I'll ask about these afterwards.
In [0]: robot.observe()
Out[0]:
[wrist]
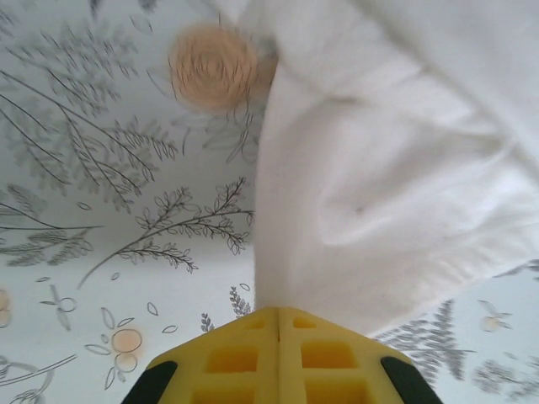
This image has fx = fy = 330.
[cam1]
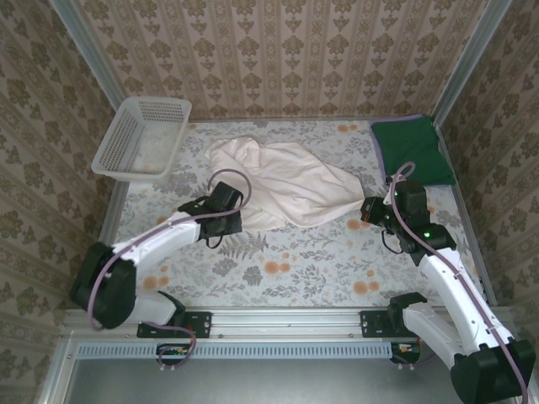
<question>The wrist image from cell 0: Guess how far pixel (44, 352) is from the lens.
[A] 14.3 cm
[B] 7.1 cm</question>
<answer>A</answer>
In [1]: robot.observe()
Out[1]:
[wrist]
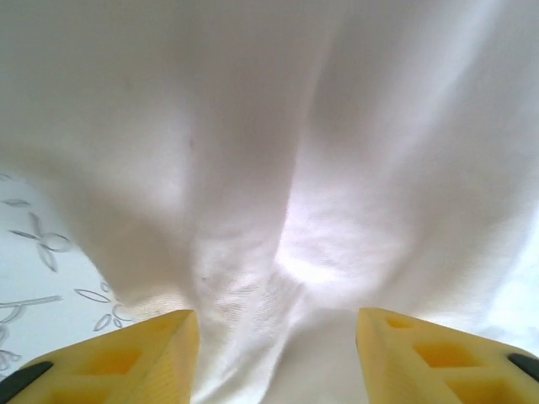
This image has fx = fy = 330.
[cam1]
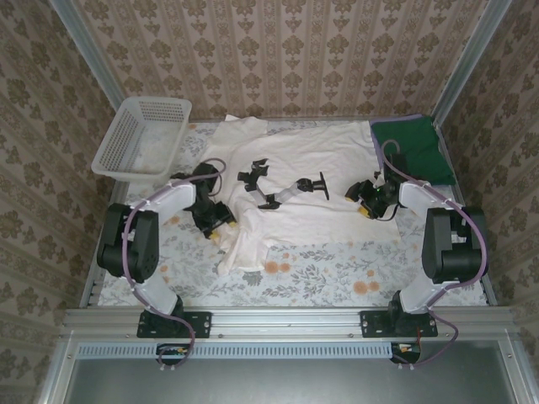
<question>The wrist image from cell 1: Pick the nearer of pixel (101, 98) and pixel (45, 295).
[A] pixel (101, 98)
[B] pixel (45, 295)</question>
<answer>A</answer>
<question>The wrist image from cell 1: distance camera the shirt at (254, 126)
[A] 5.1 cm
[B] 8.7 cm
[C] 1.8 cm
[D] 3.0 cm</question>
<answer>B</answer>
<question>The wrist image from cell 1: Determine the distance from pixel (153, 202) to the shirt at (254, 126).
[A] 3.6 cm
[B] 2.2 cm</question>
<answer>A</answer>
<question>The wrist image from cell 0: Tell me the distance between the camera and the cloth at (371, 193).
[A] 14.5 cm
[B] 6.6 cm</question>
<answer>A</answer>
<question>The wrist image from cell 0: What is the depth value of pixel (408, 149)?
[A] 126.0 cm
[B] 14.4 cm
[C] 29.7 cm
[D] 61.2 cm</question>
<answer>B</answer>
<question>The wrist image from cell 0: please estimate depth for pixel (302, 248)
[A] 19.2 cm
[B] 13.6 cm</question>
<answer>B</answer>
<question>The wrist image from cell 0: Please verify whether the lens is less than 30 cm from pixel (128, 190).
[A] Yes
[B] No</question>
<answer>A</answer>
